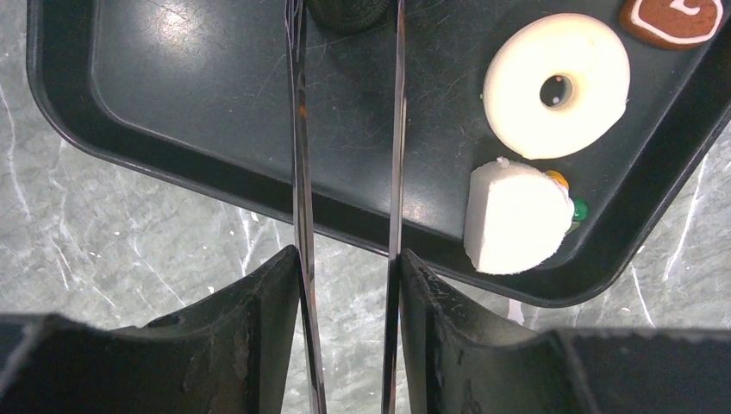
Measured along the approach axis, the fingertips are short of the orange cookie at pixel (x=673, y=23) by 10.8 centimeters.
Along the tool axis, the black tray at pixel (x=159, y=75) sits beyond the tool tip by 10.9 centimeters.
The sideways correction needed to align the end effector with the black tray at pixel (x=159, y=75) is 11.1 centimeters left.
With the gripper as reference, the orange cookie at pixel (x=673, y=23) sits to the right.
